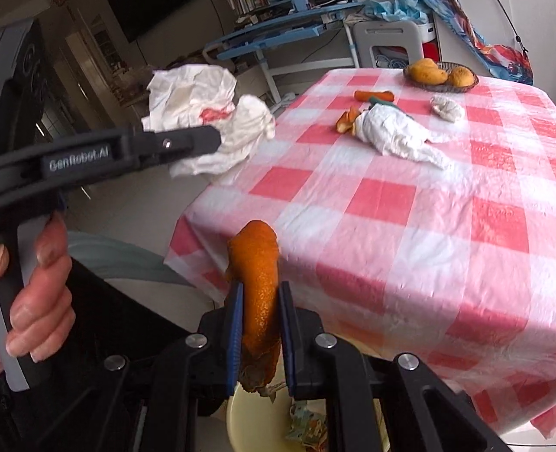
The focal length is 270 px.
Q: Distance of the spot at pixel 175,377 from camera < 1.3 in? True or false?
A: false
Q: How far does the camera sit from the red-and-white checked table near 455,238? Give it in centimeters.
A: Approximately 17.3 cm.
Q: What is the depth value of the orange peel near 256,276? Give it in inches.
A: Around 4.6 in.
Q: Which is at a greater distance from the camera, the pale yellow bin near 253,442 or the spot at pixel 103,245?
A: The spot at pixel 103,245 is farther.
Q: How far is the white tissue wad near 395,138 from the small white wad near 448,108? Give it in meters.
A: About 0.122 m.
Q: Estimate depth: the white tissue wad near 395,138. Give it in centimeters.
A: I'd estimate 26.1 cm.
